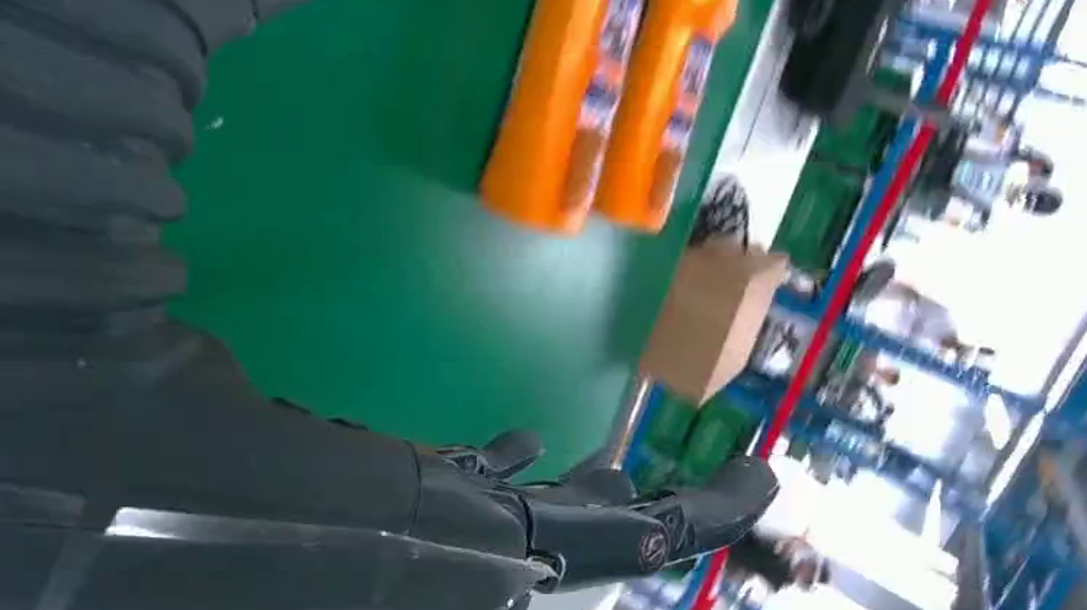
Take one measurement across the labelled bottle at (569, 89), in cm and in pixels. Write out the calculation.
Physical size ≈ 7.1 cm
Edge pixels: (518, 74), (616, 103)
Apparent size = sqrt((616 - 518)^2 + (103 - 74)^2) = 102 px
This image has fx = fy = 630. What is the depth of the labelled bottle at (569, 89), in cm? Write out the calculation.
Depth = focal length * physical size / apparent size = 630 * 7.1 / 102 = 43.9 cm
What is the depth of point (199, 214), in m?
0.310
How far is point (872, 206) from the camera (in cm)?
215.7
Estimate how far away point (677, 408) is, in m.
2.666
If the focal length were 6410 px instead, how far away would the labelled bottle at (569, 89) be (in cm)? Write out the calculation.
Depth = focal length * physical size / apparent size = 6410 * 7.1 / 102 = 446.2 cm
